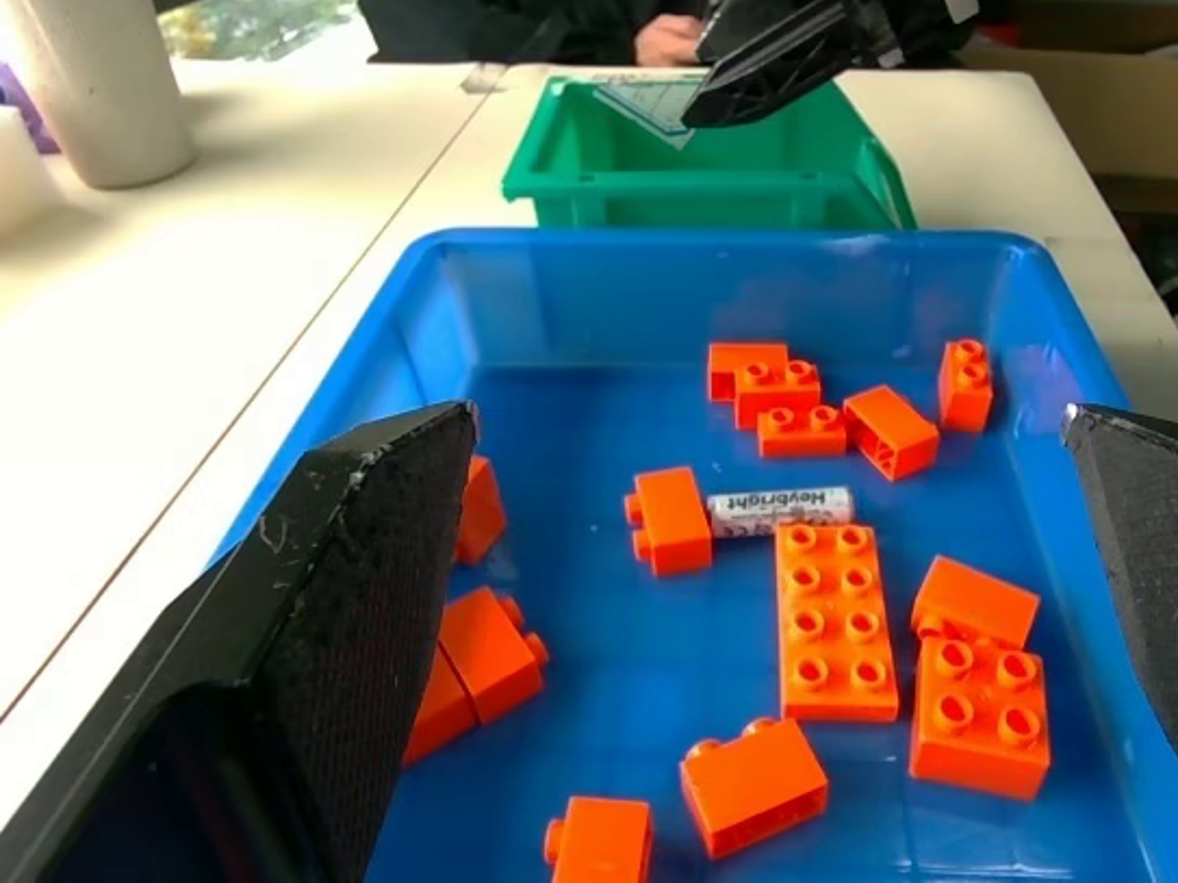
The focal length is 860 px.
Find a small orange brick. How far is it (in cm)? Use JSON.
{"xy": [981, 732], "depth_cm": 20.3}
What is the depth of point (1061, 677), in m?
0.230
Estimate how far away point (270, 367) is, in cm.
36.5
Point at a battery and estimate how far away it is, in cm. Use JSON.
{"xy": [740, 515], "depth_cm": 26.4}
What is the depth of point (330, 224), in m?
0.484
